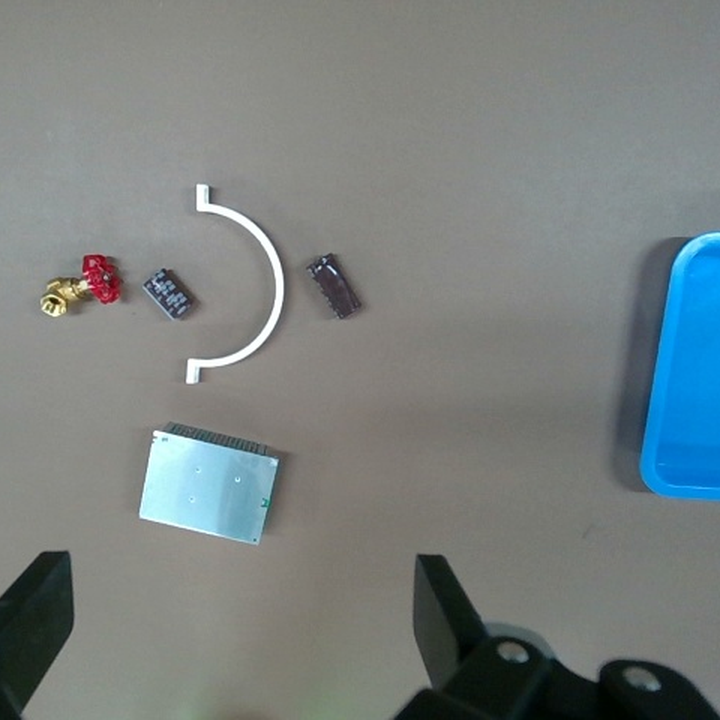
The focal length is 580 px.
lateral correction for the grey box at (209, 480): left
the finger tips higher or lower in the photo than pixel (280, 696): higher
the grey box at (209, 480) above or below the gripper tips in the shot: above
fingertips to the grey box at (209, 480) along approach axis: 42.6 cm
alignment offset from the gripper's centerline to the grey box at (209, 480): left 6.2 cm, down 9.3 cm
